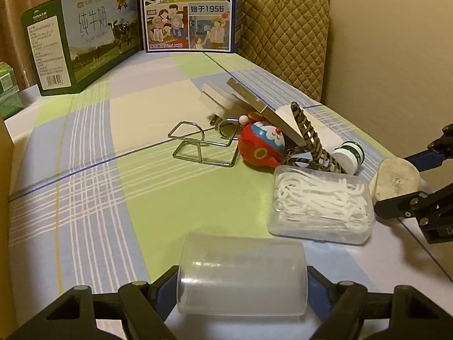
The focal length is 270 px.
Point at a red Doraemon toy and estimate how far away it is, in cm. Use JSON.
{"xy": [261, 140], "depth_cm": 24.1}
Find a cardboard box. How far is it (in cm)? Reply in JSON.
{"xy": [196, 15], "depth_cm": 47.9}
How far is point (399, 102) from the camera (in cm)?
68.4
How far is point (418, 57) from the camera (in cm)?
55.5
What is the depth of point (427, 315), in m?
0.069
